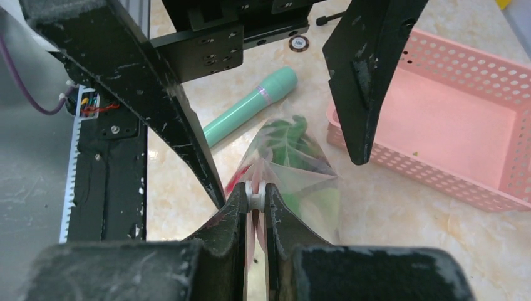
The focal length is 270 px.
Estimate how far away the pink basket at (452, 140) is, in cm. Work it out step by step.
True span ≈ 21.7 cm
Edge pixels: (444, 192), (492, 55)
Apparent span = √((492 − 444)² + (192 − 55)²) = 145 px
Distance = focal length × true span ÷ apparent span = 270 × 21.7 ÷ 145 = 40.4 cm
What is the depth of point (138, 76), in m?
0.092
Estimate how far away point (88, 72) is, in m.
0.086
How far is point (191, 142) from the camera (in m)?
0.121
